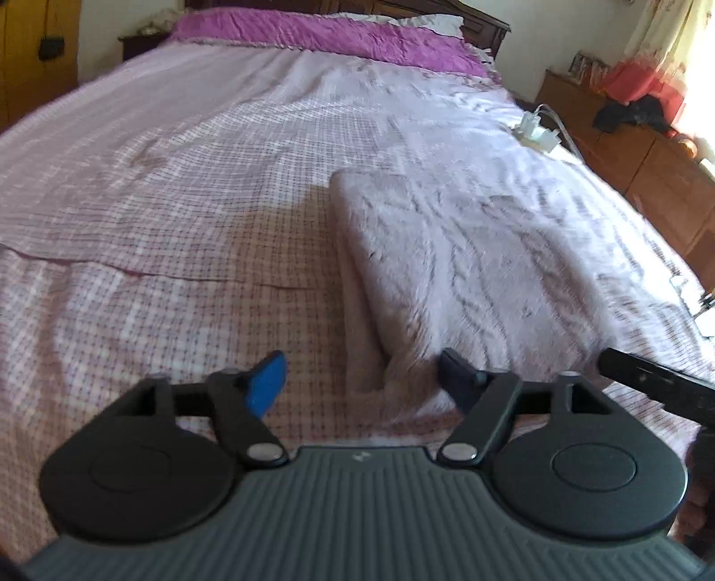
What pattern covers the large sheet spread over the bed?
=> A small checked pattern
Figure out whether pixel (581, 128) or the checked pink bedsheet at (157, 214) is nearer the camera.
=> checked pink bedsheet at (157, 214)
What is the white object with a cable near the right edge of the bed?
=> It looks like a power strip with a plug in it.
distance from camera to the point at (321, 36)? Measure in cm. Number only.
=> 121
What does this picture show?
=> A black two-fingered gripper is held over a bed with a folded greyish-pink cloth on it, with wooden furniture and a curtain in the background.
